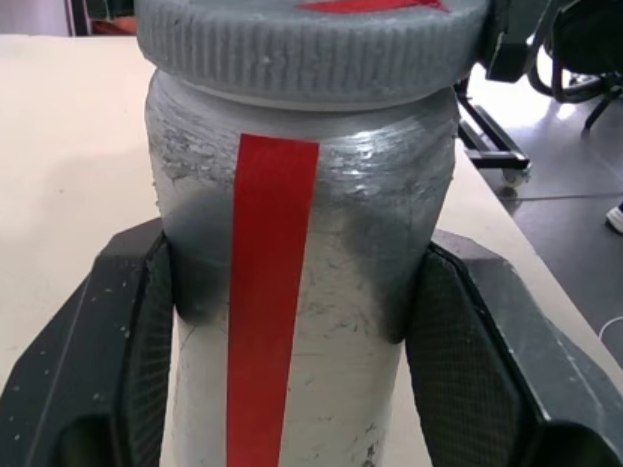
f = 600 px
pixel (361, 443) vs pixel (276, 216) depth delta	0.03 m
less depth (pixel (400, 20) vs the jar at pixel (291, 335))	pixel (400, 20)
pixel (140, 463) depth	0.07 m
more remote of pixel (493, 207) and pixel (385, 93)	pixel (493, 207)
the jar at pixel (291, 335) to pixel (400, 20) dist	0.04 m
pixel (278, 75) → pixel (493, 207) length	0.35 m
